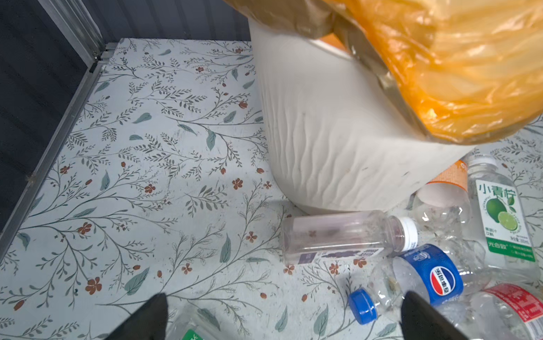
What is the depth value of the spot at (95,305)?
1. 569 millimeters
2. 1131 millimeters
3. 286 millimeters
3
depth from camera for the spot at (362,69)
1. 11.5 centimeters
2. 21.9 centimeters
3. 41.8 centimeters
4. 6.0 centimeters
1
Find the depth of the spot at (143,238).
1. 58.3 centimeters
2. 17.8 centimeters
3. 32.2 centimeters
3
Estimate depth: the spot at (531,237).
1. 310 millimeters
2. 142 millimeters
1
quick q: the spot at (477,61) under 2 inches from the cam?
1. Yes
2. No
2
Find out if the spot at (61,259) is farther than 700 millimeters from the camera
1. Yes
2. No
2
